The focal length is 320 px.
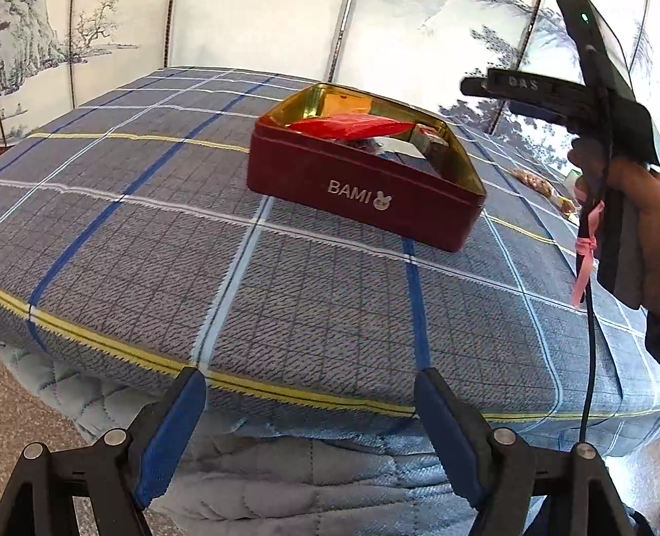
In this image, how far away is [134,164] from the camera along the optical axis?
0.226m

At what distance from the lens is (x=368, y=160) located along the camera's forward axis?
0.200 meters

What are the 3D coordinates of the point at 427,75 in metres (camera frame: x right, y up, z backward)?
(0.278, 0.539, -0.740)

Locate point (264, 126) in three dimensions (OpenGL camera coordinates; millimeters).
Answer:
(-43, 96, -197)

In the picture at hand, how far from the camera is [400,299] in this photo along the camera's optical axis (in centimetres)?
18.1

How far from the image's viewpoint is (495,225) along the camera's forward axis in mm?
293

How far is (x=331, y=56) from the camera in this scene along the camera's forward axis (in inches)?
28.74

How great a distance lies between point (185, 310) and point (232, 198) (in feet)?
0.340

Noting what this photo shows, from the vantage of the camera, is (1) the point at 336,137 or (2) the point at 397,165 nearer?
(2) the point at 397,165

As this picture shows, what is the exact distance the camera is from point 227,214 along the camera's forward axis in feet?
0.662

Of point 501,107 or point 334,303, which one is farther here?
point 501,107

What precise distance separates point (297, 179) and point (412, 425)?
0.173m

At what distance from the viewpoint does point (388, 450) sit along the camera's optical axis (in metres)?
0.171

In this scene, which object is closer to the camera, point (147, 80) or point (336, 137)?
point (336, 137)

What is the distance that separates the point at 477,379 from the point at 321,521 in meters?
0.116

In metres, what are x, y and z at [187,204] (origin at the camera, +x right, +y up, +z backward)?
(-0.097, 0.045, -0.200)

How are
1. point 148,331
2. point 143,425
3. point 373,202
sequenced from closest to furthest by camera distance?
point 143,425, point 148,331, point 373,202

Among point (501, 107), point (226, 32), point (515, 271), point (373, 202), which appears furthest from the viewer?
point (501, 107)

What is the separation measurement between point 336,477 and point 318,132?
0.245m

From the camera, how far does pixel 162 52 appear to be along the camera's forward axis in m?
0.696

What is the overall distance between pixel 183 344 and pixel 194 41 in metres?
0.942

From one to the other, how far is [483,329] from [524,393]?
4.9cm

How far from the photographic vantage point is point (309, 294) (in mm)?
167
